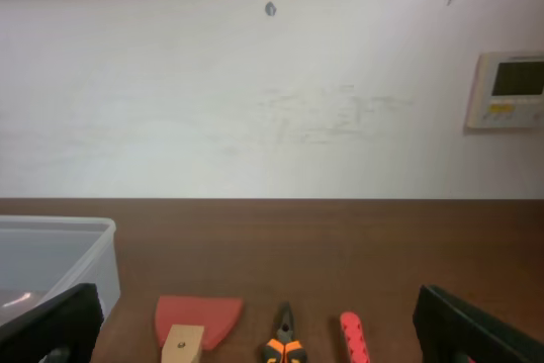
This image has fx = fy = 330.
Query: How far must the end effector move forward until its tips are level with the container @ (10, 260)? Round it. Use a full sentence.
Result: The forward distance from the fingertips along the tool axis to the container @ (10, 260) is 24 centimeters.
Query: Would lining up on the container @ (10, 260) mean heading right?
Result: Nope.
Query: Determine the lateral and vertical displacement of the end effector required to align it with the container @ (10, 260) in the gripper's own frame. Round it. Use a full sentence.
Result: To center the container @ (10, 260) on the tool axis, the gripper moves 29 centimeters left and 18 centimeters down.
